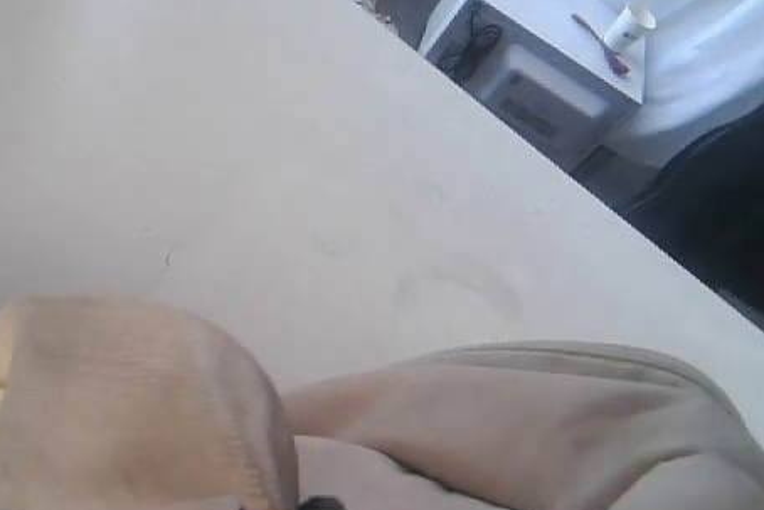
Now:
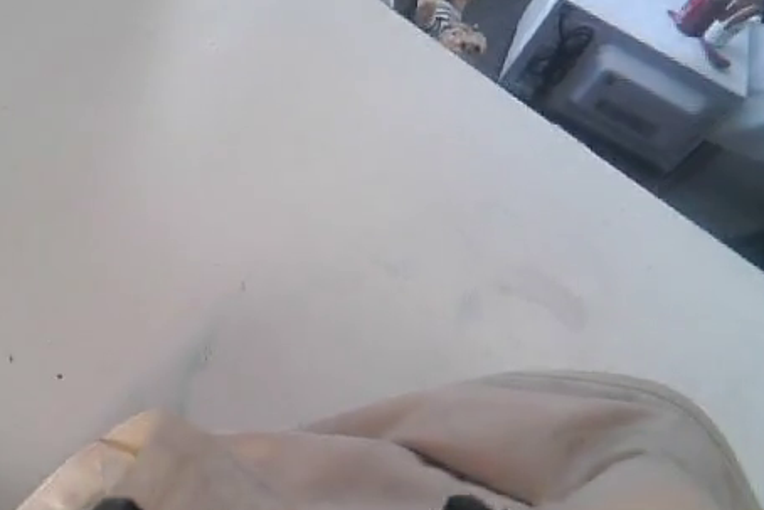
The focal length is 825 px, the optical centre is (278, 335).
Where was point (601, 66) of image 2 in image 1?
[508, 65]
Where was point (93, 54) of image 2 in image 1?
out of view
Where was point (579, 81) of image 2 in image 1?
[487, 79]
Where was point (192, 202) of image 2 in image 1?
[111, 168]
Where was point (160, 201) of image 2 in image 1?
[75, 164]
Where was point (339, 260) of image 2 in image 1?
[271, 238]
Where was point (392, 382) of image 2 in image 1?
[327, 371]
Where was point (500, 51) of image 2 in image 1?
[412, 44]
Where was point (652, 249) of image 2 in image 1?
[580, 241]
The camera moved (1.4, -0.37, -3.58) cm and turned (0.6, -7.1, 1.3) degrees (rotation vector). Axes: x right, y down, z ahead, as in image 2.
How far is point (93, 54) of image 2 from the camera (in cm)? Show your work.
In image 1: out of view, so can't triangulate
Estimated depth ≈ 47.7 cm
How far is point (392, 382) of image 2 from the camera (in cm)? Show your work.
In image 1: (327, 371)
Lens distortion: small
With the camera's turn undone = (327, 371) rotated by (-0.6, 7.1, -1.3) degrees = (432, 378)
Shift in x = 432 - 392 = 40 px
Pixels from centre = 432 - 278 = 154 px
Depth = (focal length * move right - pixels from centre * move ahead) / shift = (825 * 1.4 - 154 * (-3.58)) / 40 = (1155 - (-551.32)) / 40 = 1706.32 / 40 = 42.7 cm
